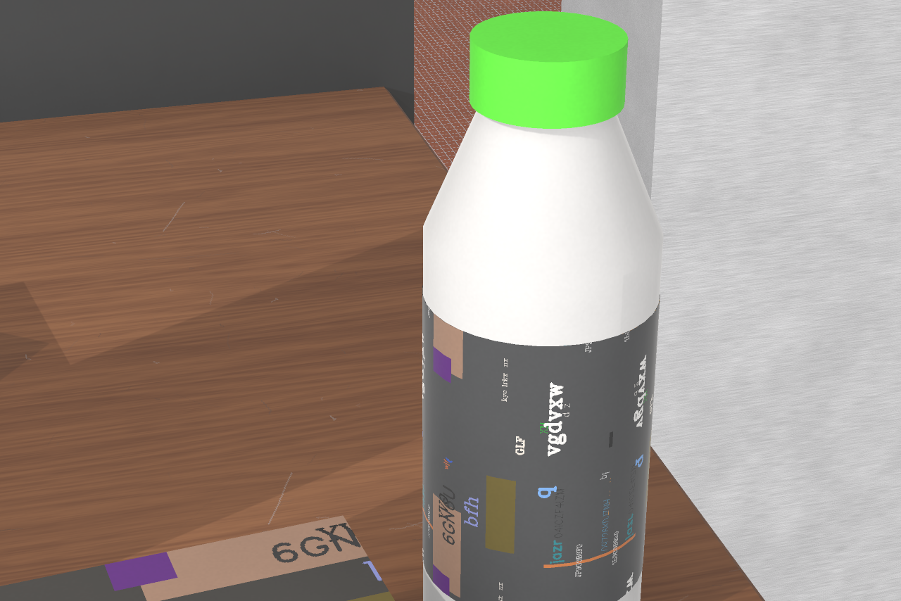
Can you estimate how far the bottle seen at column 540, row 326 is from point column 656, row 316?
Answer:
3cm.
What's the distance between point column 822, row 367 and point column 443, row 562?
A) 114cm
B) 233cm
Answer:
A) 114cm
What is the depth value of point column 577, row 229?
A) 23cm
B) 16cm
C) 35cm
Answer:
C) 35cm
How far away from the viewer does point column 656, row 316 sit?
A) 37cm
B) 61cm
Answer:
A) 37cm
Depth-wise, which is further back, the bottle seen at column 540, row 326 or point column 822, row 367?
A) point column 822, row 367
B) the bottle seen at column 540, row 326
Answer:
A) point column 822, row 367
